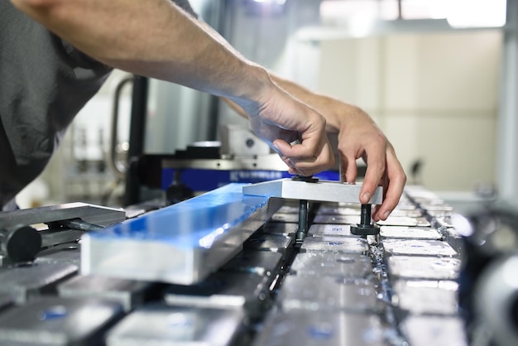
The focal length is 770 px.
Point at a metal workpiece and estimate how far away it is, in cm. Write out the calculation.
Position in the image: (179, 238)
Endpoints: (81, 266), (281, 204)
Size in pixels = sqrt((281 - 81)^2 + (266 - 204)^2) = 209 px
Actual size ≈ 25.0 cm
Depth = focal length * actual size / size in pixels = 770 * 25.0 / 209 = 92.1 cm
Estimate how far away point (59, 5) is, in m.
0.99
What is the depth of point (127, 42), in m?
1.03
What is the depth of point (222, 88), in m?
1.14
